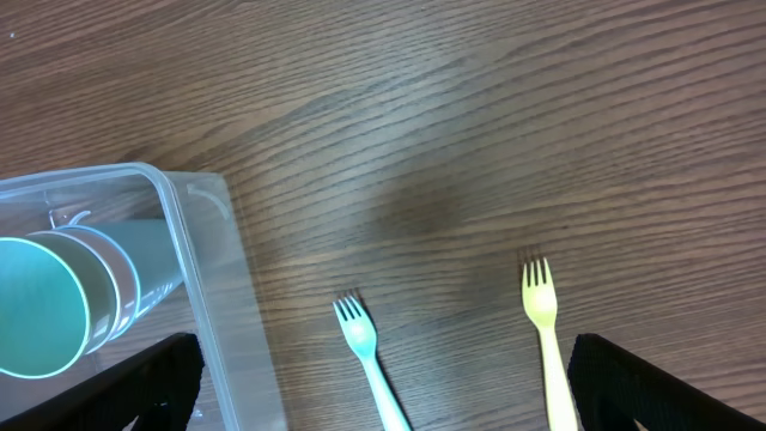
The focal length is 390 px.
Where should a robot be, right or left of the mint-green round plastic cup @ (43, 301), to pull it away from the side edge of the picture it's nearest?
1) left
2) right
2
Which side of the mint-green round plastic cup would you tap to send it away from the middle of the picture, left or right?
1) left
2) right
2
